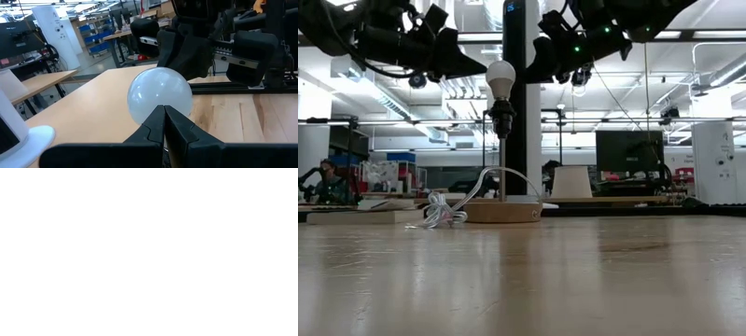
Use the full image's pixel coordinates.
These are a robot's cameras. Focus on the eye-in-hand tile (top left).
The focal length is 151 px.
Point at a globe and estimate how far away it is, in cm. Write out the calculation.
Pixel: (159, 95)
Endpoints: (126, 99), (190, 88)
Span in pixels = √((190 - 126)² + (99 - 88)²) = 65 px
Physical span ≈ 6.1 cm
Depth = focal length × physical span / span in pixels = 151 × 6.1 / 65 = 14.2 cm
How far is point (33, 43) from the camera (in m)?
2.041
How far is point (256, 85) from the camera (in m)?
0.176
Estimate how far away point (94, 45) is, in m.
5.479
